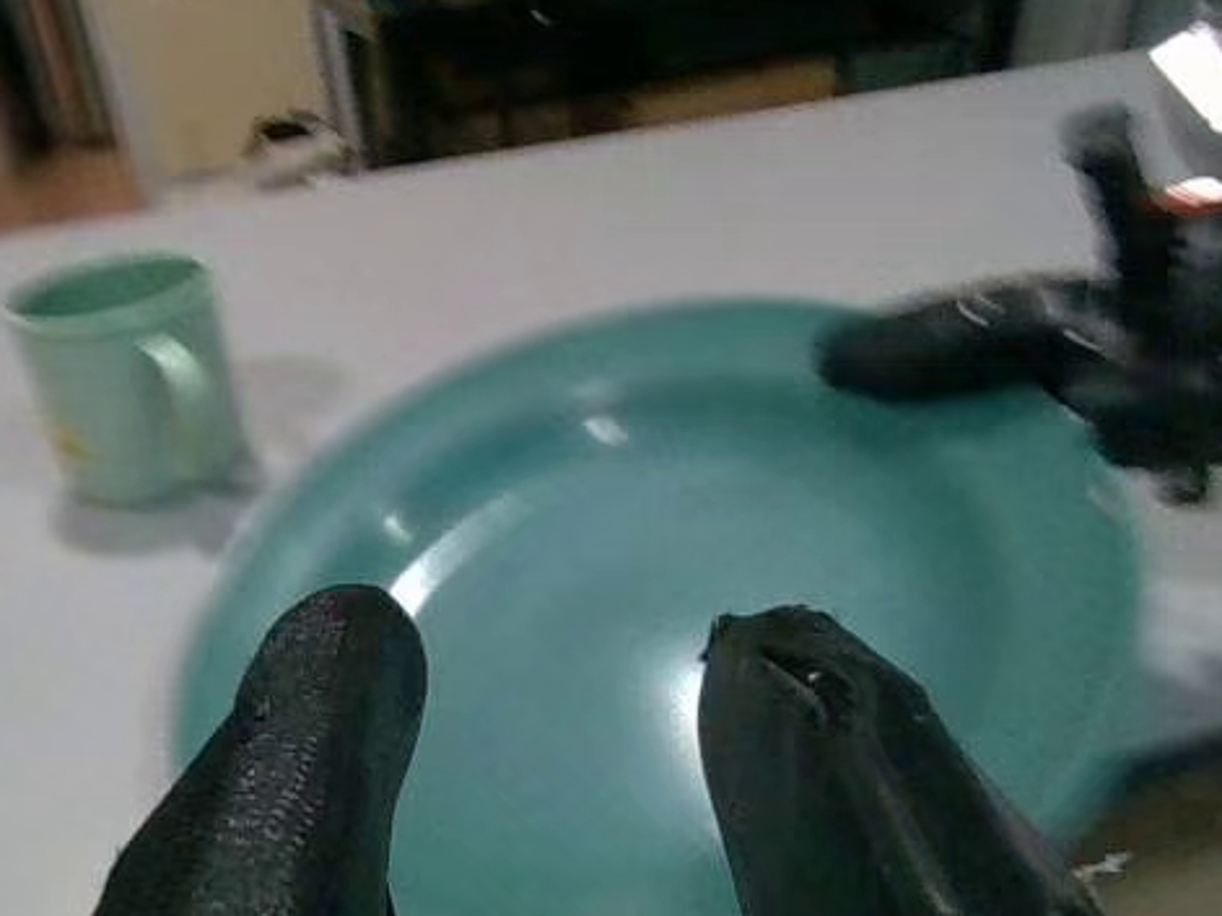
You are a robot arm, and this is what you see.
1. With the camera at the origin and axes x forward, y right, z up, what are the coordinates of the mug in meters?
(0.386, -0.128, 0.080)
